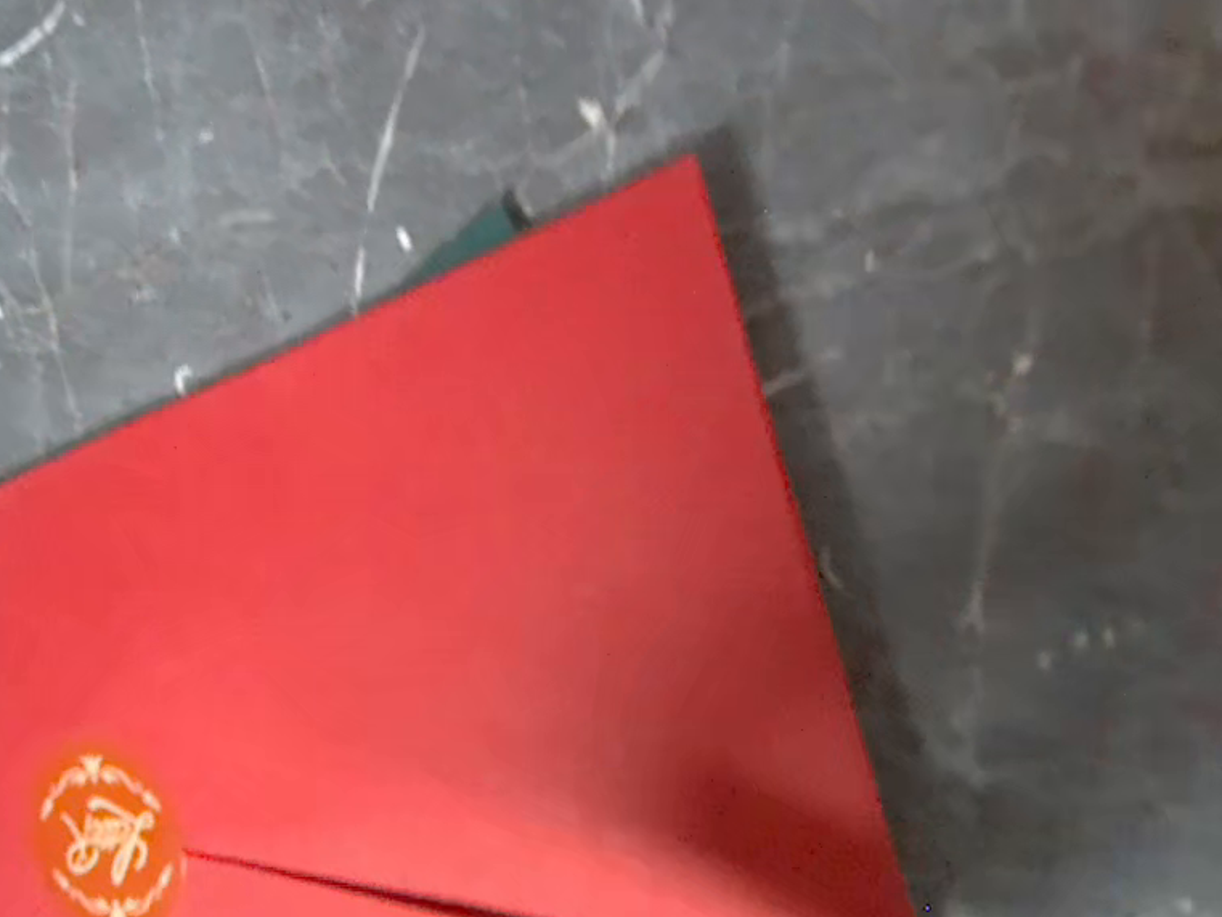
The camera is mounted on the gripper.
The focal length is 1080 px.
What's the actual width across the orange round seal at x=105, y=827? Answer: 26 millimeters
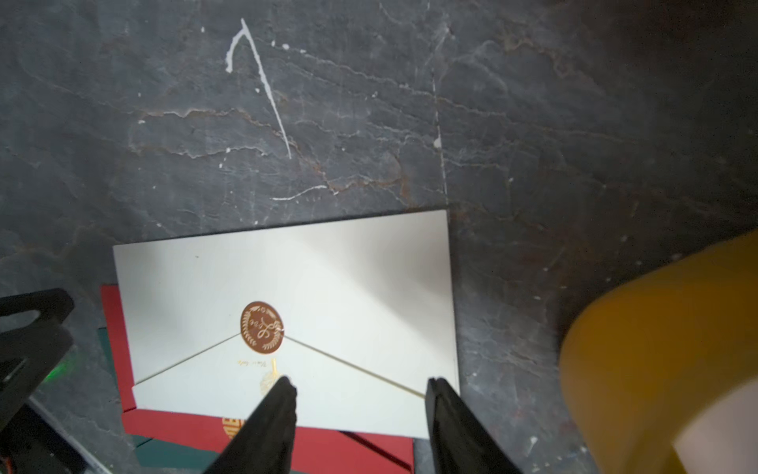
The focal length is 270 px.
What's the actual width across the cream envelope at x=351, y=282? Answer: 114 millimeters
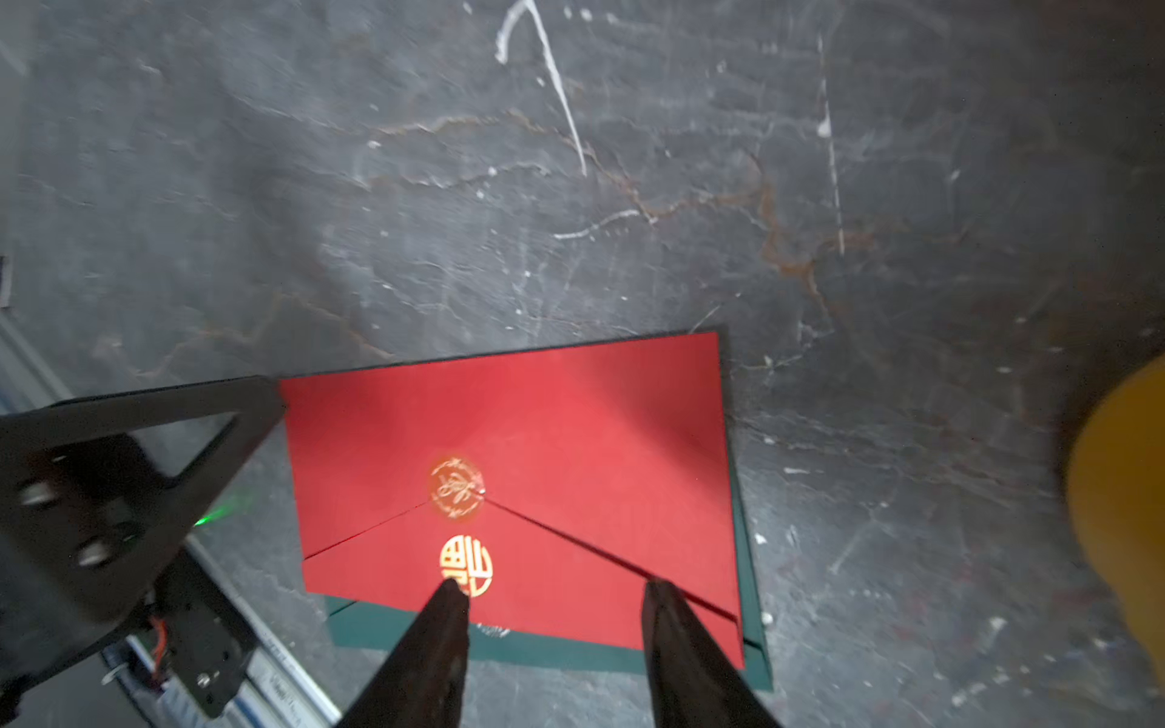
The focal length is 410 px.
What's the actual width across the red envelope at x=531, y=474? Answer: 112 millimeters
